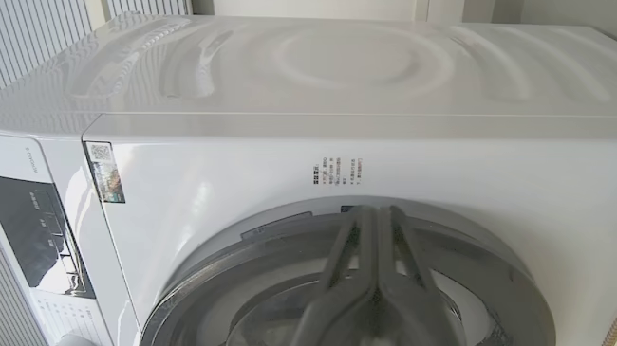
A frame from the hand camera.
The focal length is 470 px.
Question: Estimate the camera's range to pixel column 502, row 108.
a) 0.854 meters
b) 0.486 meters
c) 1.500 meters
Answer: b) 0.486 meters

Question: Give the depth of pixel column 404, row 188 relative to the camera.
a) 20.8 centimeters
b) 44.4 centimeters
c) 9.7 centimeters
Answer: b) 44.4 centimeters

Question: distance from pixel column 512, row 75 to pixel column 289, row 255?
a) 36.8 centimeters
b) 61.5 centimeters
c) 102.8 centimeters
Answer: a) 36.8 centimeters

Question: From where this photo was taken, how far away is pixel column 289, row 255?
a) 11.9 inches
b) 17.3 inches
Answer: b) 17.3 inches

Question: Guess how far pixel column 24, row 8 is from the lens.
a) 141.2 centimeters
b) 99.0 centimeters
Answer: a) 141.2 centimeters

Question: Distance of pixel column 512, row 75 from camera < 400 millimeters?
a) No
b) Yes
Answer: a) No

